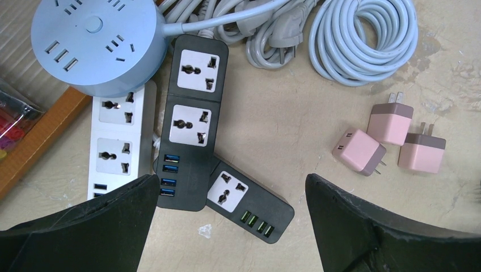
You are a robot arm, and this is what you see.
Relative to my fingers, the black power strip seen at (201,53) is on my left.
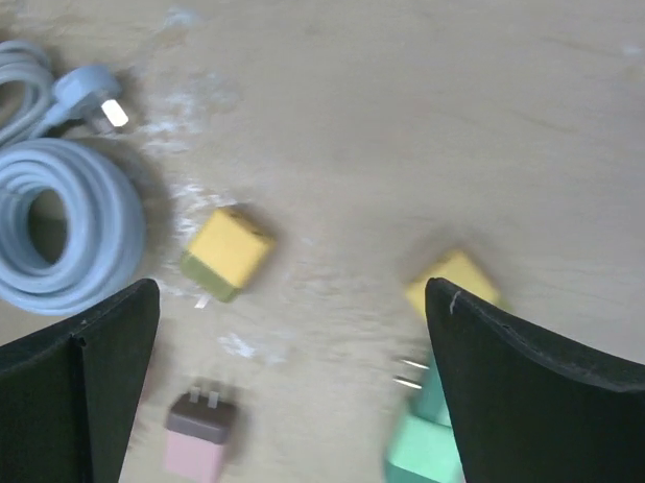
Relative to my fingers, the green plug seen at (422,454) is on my right.
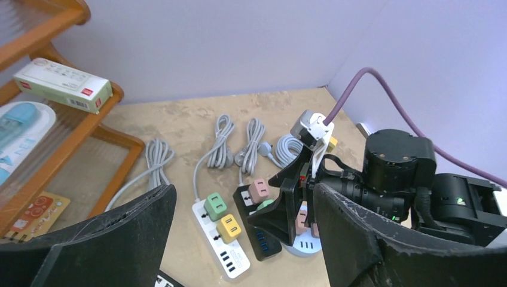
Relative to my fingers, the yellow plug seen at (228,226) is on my left.
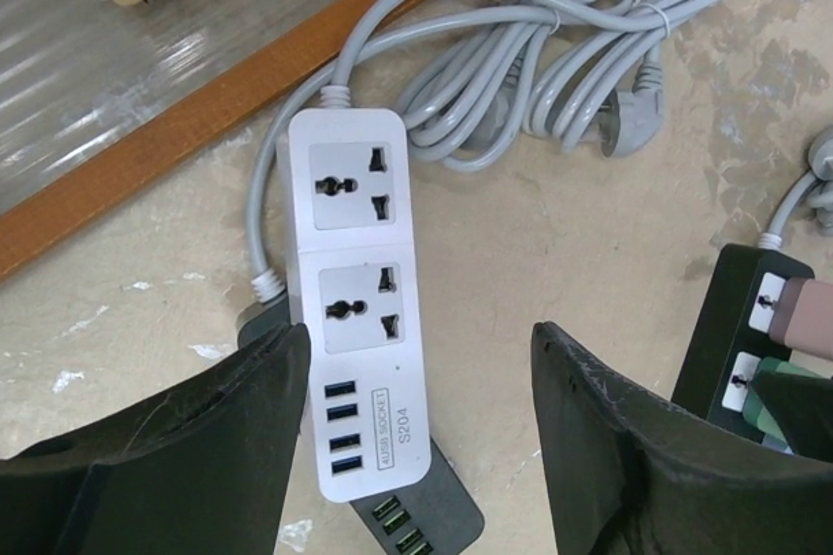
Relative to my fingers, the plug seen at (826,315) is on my right.
